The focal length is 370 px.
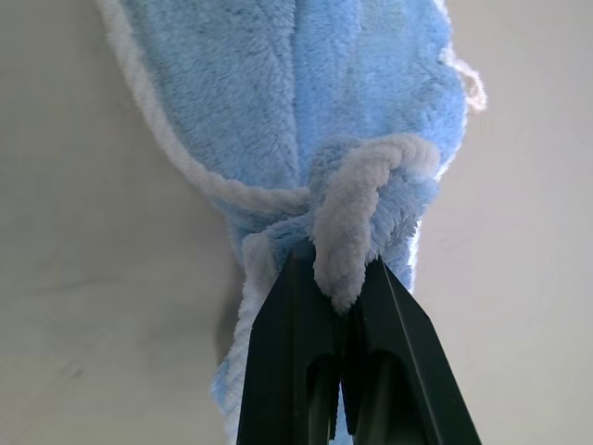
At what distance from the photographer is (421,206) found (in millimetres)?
83

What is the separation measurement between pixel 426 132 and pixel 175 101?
82mm

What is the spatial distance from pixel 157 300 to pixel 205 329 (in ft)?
0.07

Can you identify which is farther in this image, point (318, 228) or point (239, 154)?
point (239, 154)

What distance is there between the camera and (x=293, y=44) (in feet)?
0.38

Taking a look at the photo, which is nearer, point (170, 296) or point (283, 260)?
point (283, 260)

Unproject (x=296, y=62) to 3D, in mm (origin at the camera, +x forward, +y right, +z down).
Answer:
(115, 2, -50)

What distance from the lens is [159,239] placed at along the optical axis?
0.13 metres

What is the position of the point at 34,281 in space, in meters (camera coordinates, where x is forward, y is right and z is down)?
(0.113, -0.080, 0.019)

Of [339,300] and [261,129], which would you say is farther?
[261,129]

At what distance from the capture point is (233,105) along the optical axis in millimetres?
109

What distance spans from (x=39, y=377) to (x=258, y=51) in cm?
12.1

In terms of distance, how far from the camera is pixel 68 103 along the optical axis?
115 millimetres

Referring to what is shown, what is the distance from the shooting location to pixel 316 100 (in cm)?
11.8

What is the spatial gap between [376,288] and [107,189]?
0.10 meters

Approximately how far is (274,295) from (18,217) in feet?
0.31

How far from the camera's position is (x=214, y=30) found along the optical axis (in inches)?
4.24

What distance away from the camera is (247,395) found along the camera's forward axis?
2.20 inches

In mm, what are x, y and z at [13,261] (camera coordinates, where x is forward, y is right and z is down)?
(111, -85, 12)

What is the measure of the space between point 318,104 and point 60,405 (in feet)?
0.41

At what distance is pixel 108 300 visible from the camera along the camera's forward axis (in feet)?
0.40
